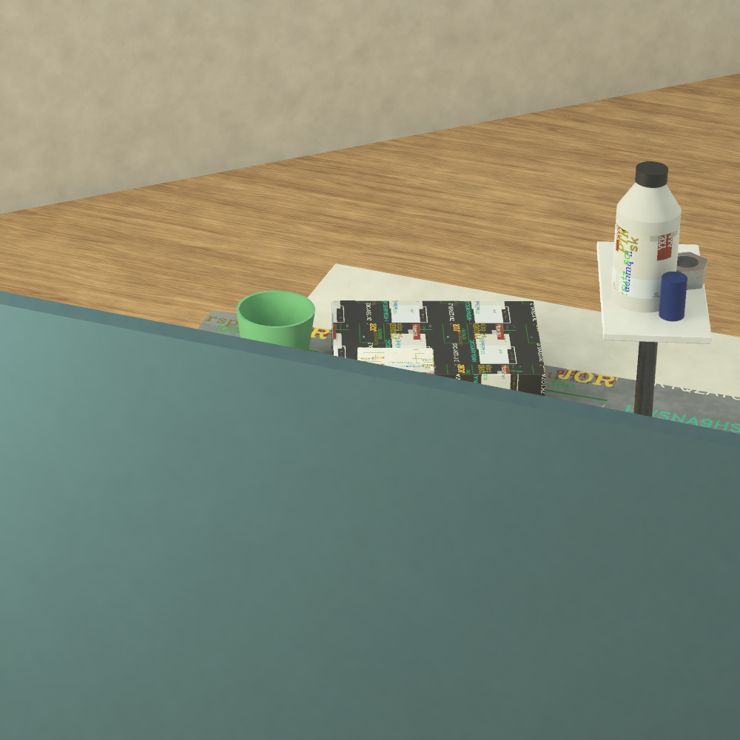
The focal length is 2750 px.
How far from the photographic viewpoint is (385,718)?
2.248m

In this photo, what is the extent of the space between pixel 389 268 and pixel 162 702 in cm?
283.8

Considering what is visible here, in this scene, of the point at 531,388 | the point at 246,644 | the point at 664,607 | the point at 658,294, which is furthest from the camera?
the point at 531,388

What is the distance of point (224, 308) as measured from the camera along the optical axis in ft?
16.292

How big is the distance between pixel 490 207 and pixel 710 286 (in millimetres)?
507

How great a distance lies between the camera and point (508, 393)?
2.078 m

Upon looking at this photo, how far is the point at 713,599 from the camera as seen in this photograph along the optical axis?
2.084 m

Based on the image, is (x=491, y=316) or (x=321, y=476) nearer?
(x=321, y=476)

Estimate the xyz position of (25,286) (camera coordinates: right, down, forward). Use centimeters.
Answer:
(-63.1, -15.4, 502.9)

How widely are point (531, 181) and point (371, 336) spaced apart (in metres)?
2.603

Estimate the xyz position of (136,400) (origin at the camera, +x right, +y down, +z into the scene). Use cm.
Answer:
(-18.6, 2.4, 218.5)

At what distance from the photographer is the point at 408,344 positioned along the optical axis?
287.9 centimetres

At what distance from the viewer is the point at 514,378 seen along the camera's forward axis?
283.0 centimetres

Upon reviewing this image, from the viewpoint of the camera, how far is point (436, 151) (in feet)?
18.276

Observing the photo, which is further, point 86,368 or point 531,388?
point 531,388

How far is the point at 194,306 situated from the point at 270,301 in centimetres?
207.7

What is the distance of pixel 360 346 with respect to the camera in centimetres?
287.3

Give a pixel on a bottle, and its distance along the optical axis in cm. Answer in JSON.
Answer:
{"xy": [644, 240], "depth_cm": 254.8}
